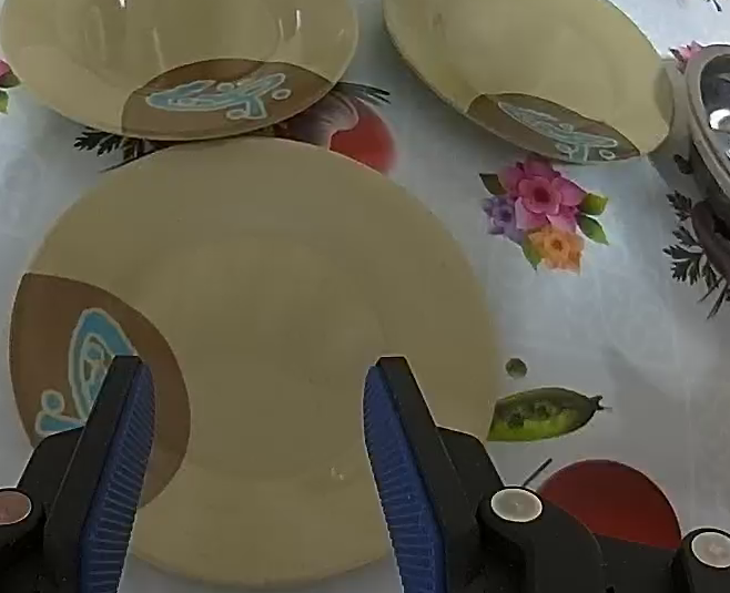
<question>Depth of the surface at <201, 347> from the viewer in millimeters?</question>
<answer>206mm</answer>
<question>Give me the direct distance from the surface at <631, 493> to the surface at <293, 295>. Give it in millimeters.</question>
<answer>137mm</answer>
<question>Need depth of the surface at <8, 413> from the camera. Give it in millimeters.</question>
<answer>184mm</answer>
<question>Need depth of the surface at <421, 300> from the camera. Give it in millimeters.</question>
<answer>226mm</answer>
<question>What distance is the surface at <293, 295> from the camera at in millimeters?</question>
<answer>221mm</answer>
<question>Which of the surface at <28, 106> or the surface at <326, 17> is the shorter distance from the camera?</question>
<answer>The surface at <28, 106></answer>
